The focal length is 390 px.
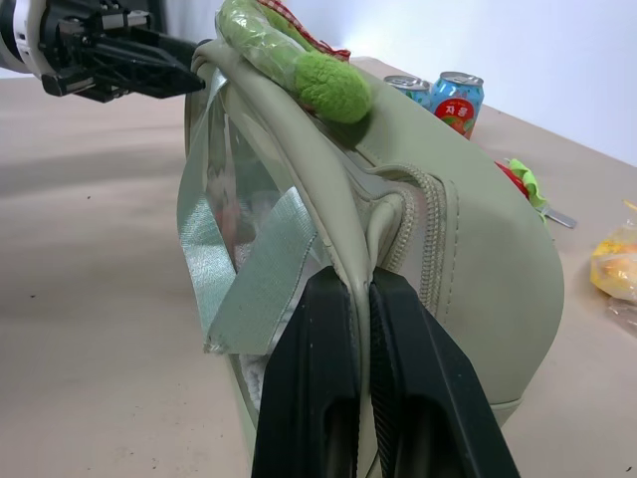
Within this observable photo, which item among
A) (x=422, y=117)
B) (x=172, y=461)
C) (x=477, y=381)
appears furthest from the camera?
(x=172, y=461)

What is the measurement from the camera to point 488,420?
0.06m

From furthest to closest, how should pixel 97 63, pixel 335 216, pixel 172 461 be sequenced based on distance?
pixel 97 63 → pixel 172 461 → pixel 335 216

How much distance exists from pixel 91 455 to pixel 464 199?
203mm

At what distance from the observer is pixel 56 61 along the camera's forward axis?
238mm

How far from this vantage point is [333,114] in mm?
147

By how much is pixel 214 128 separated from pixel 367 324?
0.17 m

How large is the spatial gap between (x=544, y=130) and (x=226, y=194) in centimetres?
59.6

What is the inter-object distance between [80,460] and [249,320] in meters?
0.13

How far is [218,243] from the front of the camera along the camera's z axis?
218mm

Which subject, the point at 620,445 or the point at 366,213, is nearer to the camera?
the point at 366,213

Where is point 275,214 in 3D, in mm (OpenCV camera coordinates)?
(-11, -7, 116)

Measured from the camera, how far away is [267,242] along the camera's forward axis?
119 mm

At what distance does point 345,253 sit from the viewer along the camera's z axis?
0.09m

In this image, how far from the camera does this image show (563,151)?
0.55 metres

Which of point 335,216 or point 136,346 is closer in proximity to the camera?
point 335,216

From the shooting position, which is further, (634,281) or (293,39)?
(634,281)

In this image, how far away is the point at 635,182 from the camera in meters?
0.49

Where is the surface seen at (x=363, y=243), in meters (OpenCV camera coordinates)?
(0.012, 0.001, 0.092)

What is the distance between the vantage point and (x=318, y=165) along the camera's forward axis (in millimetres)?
108

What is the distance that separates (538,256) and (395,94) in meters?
0.08

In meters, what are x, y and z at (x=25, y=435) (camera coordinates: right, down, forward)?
(-0.141, 0.097, 0.191)

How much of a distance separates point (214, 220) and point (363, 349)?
0.540ft
